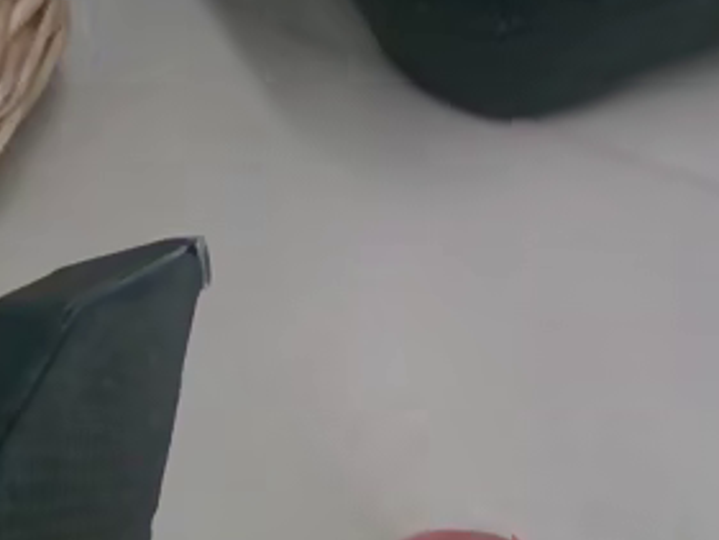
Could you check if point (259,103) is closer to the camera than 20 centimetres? no
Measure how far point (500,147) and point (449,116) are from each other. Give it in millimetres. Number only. 19
